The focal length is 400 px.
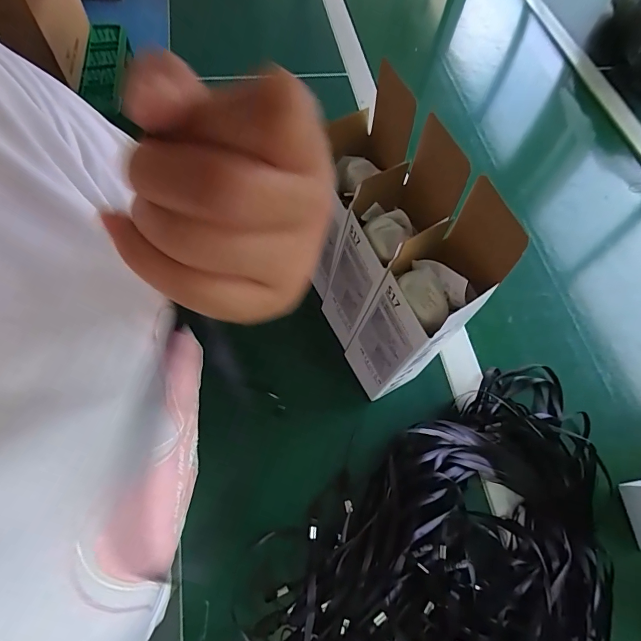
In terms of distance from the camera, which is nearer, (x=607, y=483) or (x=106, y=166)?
(x=106, y=166)

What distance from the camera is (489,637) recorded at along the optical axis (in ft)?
1.074

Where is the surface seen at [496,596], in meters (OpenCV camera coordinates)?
(0.152, 0.239, 0.340)

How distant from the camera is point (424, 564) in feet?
1.126

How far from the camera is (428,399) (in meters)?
0.423

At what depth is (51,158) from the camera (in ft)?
0.695

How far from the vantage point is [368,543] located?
0.352 metres

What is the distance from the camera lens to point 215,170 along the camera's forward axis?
10.5cm

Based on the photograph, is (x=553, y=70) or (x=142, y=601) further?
(x=553, y=70)

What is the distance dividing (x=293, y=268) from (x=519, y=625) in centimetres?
37.8

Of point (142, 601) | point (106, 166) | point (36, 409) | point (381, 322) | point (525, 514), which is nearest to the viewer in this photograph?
point (36, 409)

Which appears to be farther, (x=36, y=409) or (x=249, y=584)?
(x=249, y=584)

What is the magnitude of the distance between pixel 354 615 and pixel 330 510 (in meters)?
0.083

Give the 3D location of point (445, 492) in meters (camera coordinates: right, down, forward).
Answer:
(0.117, 0.159, 0.366)

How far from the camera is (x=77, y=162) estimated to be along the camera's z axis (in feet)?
0.742

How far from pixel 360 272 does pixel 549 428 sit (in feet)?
0.888

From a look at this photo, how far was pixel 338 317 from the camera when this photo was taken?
1.403 ft

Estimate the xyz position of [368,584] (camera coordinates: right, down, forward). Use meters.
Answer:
(0.041, 0.227, 0.338)

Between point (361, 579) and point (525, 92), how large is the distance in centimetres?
122.2

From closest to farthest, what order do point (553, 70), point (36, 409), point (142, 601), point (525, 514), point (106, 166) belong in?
point (36, 409) < point (142, 601) < point (106, 166) < point (525, 514) < point (553, 70)

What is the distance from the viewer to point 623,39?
76.4cm

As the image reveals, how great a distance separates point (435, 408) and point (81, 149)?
376mm

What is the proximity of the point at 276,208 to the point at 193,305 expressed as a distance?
0.147 ft
